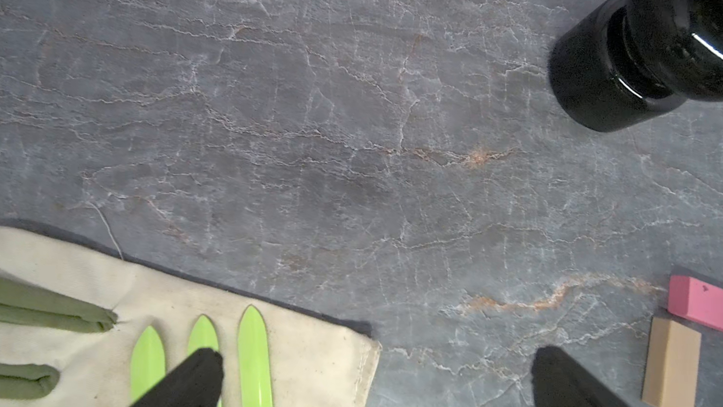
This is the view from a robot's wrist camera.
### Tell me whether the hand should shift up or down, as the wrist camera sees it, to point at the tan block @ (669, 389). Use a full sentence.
To aim directly at the tan block @ (669, 389), the end effector must shift, in its own camera frame, down.

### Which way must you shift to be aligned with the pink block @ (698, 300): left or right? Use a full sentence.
Aligning the TCP with the pink block @ (698, 300) requires a shift to the right.

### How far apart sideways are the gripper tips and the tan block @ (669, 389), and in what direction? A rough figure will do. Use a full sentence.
Centering the tool tip on the tan block @ (669, 389) calls for a sideways translation of 21 centimetres right.

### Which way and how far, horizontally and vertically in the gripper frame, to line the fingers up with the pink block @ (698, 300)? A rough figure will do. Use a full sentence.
The alignment correction needed for the pink block @ (698, 300) in the gripper frame is 25 centimetres right and 10 centimetres down.

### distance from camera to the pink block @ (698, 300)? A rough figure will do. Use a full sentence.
The pink block @ (698, 300) has a depth from the camera of 25 centimetres.

